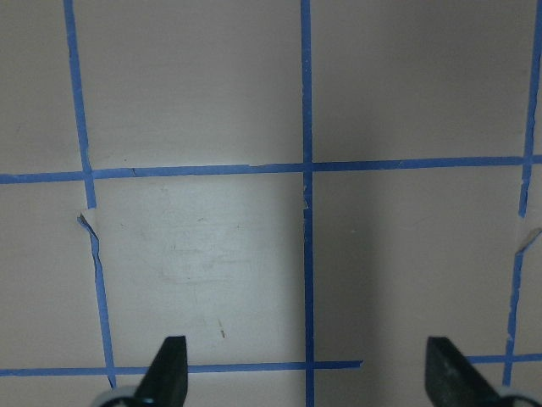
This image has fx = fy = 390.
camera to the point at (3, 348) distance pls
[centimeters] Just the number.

47.5

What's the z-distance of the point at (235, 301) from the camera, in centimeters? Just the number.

46.3

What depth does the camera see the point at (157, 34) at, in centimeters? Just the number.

40.5

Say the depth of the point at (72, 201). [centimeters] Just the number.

44.0

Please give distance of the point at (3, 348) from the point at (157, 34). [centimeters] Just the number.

41.5

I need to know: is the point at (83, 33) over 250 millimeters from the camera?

yes

